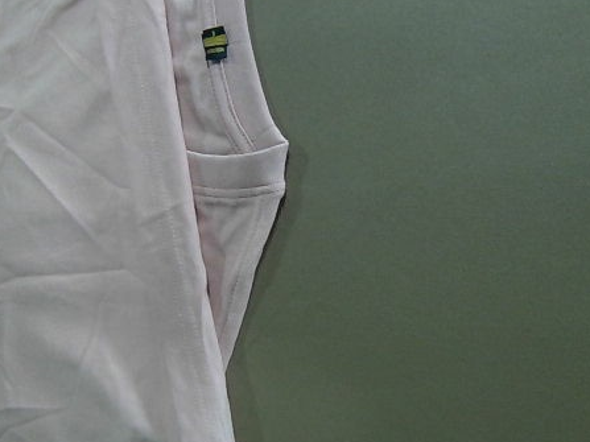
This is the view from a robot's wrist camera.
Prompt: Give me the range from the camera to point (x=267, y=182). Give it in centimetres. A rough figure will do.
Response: About 29 centimetres.

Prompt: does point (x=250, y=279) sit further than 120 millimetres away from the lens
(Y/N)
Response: Y.

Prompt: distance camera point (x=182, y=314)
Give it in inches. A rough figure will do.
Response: About 12 inches.

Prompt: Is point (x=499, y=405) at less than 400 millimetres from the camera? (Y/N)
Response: Y.

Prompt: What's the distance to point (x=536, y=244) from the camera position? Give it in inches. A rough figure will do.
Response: About 10 inches.

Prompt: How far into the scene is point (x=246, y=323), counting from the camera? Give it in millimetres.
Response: About 290 millimetres.

